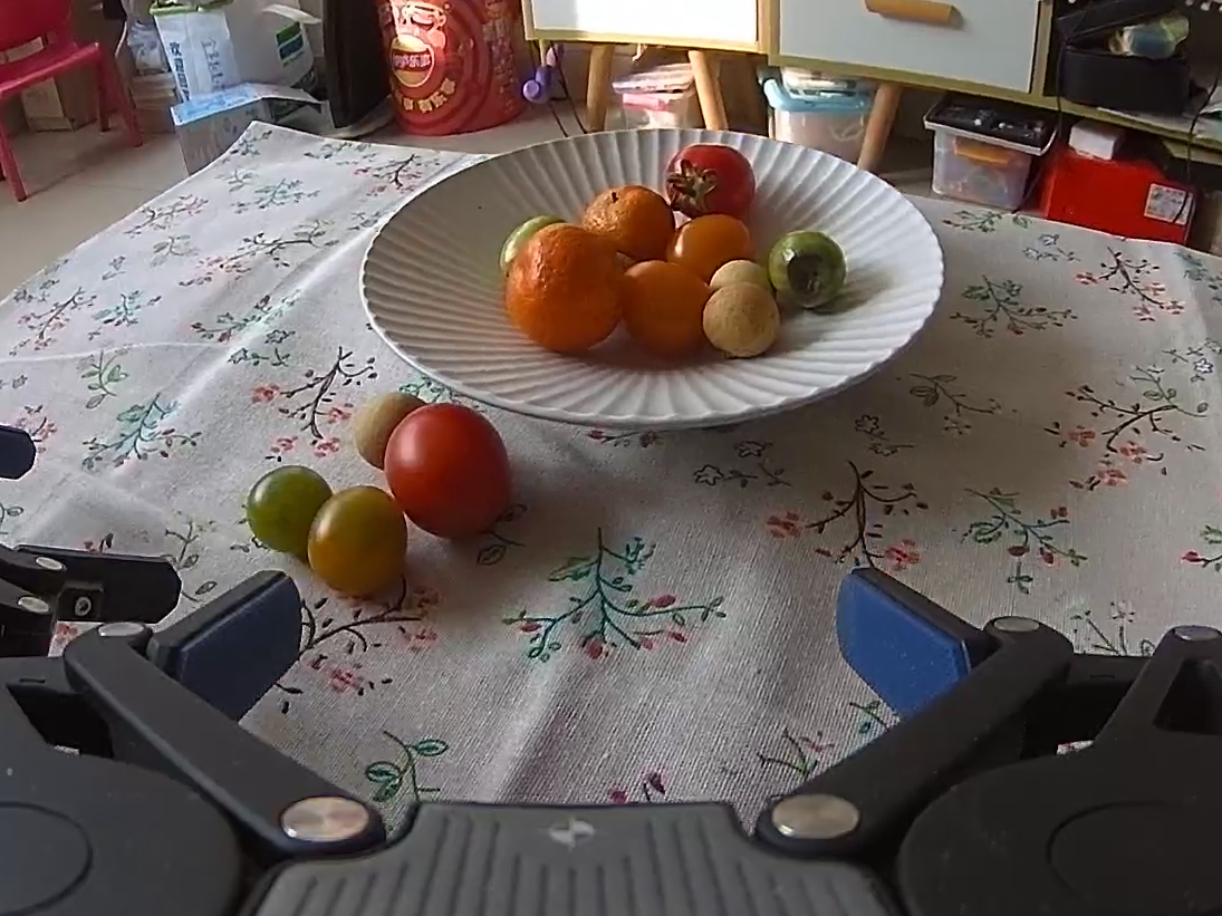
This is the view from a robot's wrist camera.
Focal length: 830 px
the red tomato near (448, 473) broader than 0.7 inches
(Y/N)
Y

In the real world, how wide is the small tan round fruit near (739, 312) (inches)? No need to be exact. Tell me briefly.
The small tan round fruit near (739, 312) has a width of 1 inch.

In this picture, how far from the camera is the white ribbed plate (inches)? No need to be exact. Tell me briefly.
The white ribbed plate lies at roughly 12 inches from the camera.

